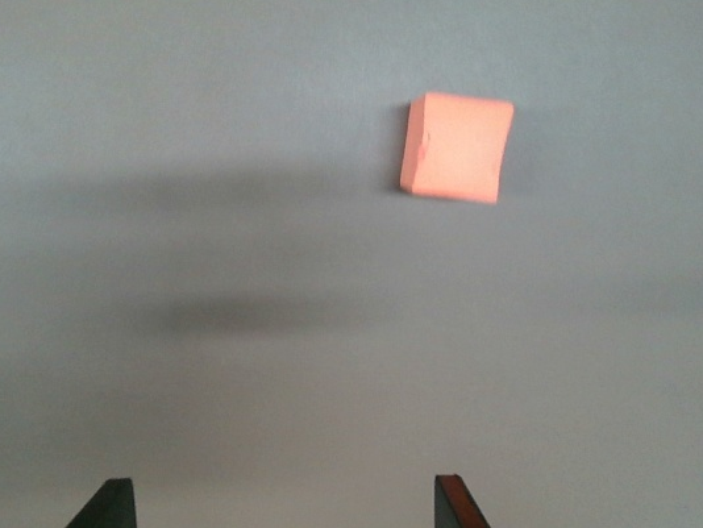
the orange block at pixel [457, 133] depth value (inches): 13.7
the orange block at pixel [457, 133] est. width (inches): 2.7
